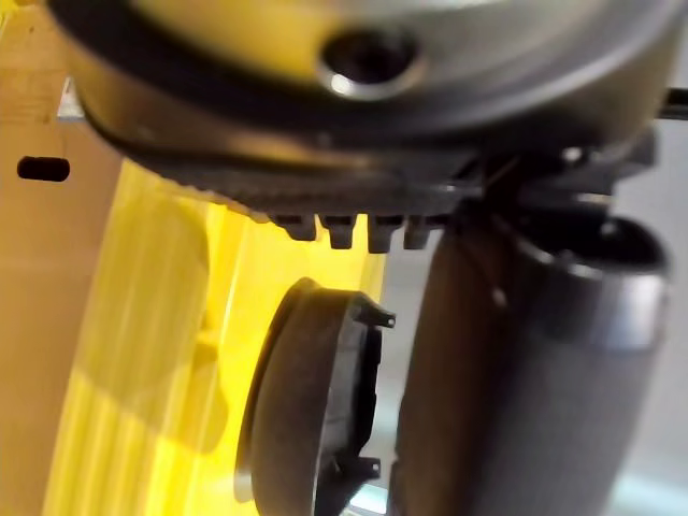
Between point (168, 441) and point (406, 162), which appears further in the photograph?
point (168, 441)

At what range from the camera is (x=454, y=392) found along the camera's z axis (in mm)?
59

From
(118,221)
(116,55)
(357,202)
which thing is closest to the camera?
(116,55)

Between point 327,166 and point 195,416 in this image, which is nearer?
point 327,166

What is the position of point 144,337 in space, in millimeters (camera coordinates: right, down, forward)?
(-82, 23, 124)

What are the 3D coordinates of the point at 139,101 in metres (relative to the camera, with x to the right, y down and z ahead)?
(-0.030, -0.024, 0.044)

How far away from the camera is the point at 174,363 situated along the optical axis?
0.405 feet

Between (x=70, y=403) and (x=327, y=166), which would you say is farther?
(x=70, y=403)

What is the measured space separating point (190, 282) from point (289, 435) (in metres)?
0.09

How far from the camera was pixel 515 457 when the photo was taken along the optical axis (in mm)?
53

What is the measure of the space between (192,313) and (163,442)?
5.2cm

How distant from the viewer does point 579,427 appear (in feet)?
0.16

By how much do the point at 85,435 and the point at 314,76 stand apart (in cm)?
16.0

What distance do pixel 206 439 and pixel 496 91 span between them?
16.4 cm

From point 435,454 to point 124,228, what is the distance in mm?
132

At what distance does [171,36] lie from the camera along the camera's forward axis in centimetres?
4.0

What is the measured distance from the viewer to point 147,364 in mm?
124

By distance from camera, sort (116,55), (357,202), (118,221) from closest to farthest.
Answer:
(116,55), (357,202), (118,221)

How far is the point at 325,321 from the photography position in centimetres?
18.6

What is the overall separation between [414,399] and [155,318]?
10.5cm

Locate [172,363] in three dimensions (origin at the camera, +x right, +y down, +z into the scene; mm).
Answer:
(-71, 33, 123)

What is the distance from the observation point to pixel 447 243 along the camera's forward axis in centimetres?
6.4

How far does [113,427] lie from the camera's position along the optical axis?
0.410 feet
